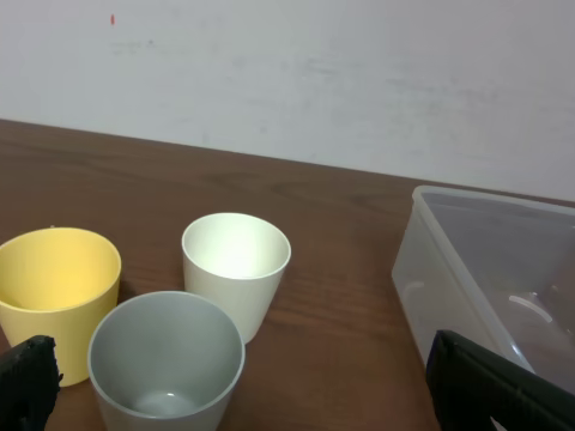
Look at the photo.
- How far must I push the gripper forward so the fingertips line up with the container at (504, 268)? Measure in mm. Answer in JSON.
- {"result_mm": 252}
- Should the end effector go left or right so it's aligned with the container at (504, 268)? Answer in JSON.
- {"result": "right"}
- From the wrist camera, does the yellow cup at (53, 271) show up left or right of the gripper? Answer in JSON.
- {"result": "left"}
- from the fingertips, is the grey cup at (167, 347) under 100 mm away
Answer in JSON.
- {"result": false}
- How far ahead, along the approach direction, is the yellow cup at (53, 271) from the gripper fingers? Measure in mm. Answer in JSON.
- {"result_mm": 154}
